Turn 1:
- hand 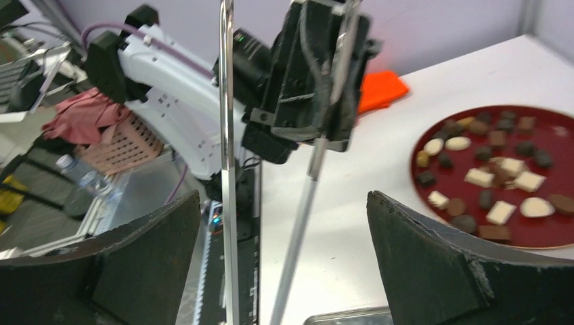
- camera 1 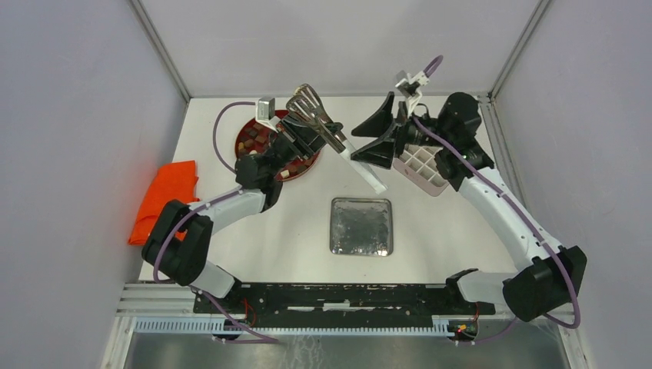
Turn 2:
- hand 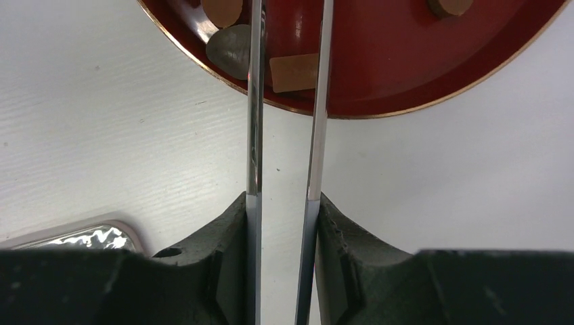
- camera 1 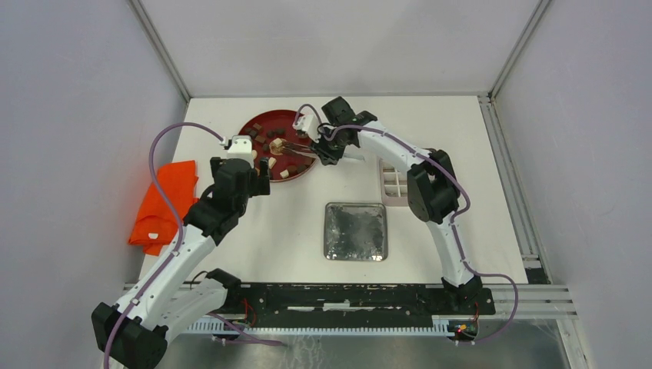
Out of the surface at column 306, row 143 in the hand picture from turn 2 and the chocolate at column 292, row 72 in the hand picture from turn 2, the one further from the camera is the surface at column 306, row 143 in the hand picture from turn 2.
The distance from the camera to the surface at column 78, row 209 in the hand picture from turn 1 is 122.6 cm.
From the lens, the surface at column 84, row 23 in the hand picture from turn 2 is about 18.7 cm away.
